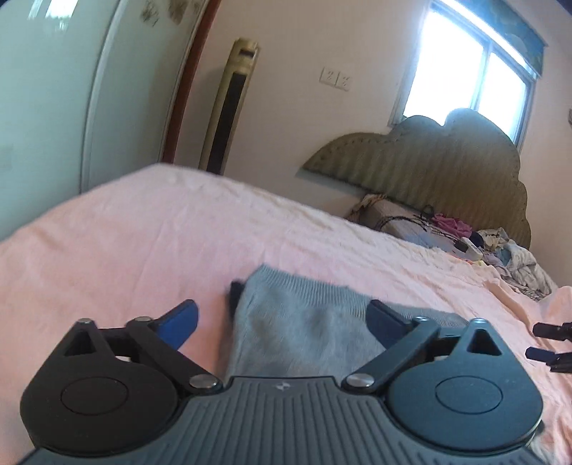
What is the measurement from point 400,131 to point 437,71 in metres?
0.516

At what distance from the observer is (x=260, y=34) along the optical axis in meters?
1.082

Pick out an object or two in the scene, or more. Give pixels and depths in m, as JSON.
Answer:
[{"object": "padded olive headboard", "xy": [429, 161], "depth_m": 1.305}, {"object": "pink bedsheet", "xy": [142, 233], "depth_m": 0.326}, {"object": "small grey knitted garment", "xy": [304, 322], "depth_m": 0.274}, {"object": "patterned cushion", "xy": [393, 214], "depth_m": 1.118}]

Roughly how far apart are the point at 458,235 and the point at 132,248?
4.772 feet

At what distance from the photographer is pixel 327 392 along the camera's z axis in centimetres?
5.6

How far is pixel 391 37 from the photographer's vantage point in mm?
1075

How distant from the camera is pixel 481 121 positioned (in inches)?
46.51

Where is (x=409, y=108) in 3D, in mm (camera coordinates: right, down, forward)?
(719, -731, 1258)

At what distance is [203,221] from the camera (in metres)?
0.415

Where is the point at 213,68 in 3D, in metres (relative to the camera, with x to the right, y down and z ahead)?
(-0.349, -0.878, 1.153)

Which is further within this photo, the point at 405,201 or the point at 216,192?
the point at 405,201

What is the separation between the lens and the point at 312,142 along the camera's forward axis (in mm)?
1314

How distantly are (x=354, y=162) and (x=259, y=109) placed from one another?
56.0cm

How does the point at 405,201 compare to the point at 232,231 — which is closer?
the point at 232,231

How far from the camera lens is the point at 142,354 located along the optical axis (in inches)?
2.95

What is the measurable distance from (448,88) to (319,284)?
1600mm

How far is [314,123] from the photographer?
4.190 ft

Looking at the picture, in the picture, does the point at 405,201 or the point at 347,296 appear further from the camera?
the point at 405,201
